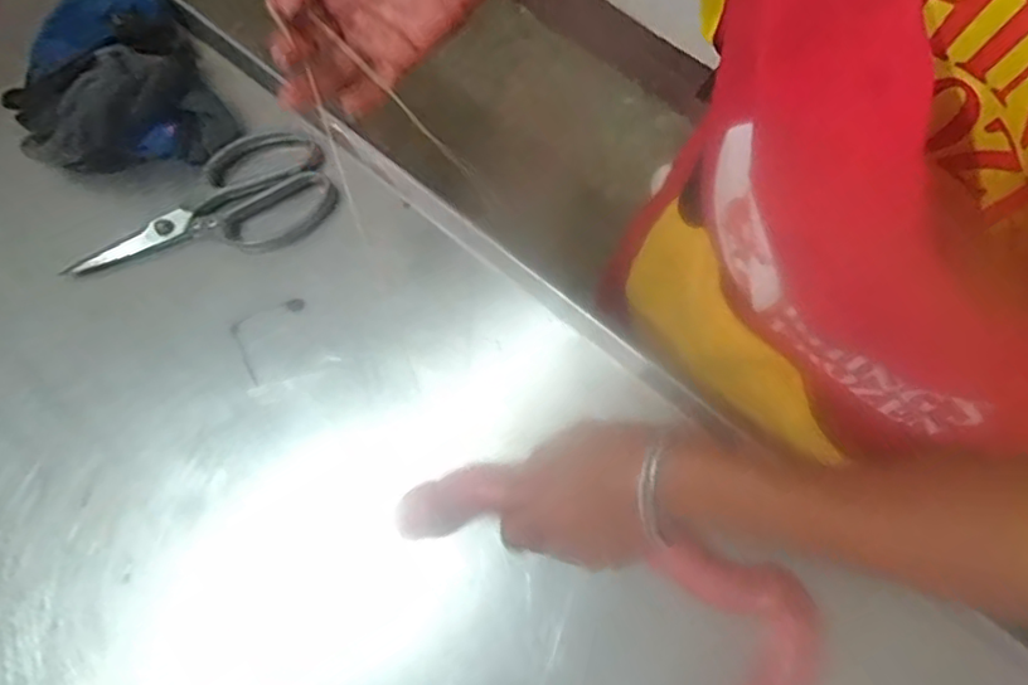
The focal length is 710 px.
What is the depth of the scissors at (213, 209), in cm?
53.0
